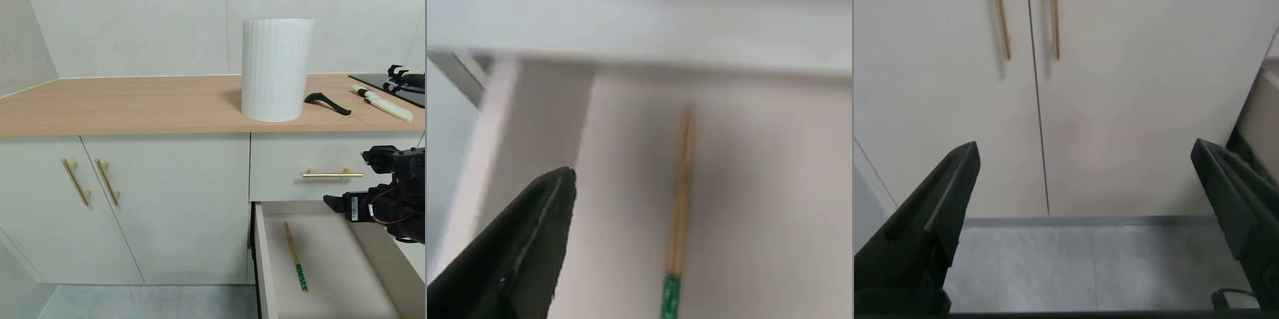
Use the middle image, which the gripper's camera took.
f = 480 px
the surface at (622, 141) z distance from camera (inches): 16.5
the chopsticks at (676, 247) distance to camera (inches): 15.3
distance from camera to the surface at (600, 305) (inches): 15.2
